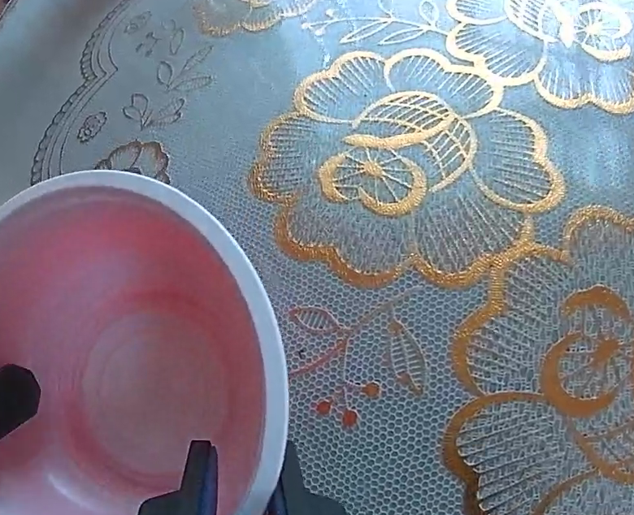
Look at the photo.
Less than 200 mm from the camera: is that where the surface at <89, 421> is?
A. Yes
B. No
A
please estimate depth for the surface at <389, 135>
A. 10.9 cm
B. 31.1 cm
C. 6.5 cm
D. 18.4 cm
D
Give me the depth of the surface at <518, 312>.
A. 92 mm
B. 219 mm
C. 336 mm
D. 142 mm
D
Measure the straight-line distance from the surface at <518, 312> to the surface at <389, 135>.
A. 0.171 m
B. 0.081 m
B
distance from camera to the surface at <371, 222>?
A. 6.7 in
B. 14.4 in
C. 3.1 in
A
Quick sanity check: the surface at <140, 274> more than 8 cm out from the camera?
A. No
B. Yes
B
